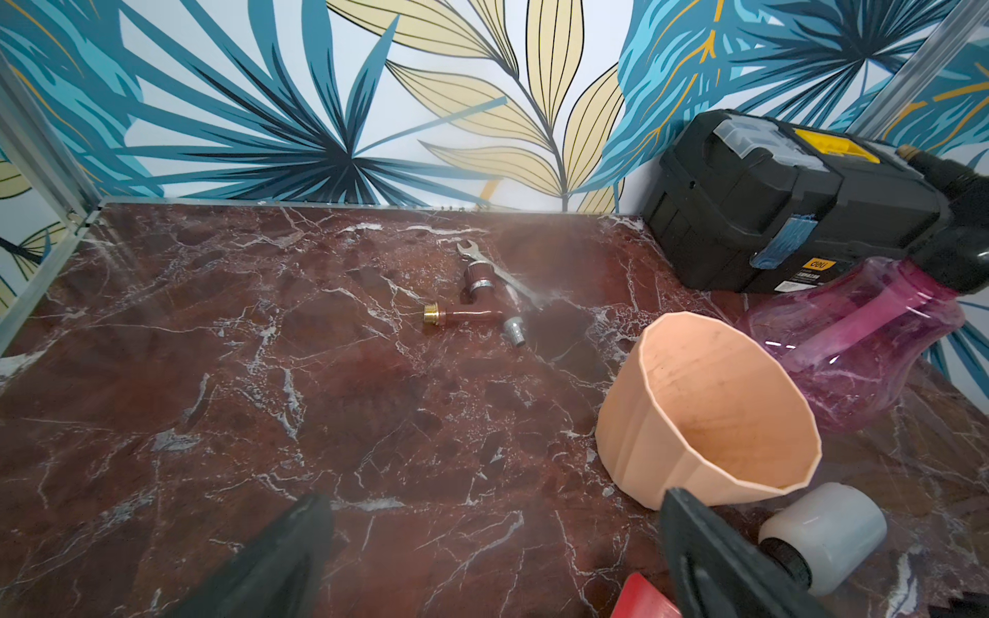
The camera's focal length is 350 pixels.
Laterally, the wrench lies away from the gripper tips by 4.9 centimetres right.
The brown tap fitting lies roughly 30.4 centimetres from the fingertips.
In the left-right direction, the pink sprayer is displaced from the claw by 34.8 centimetres right.
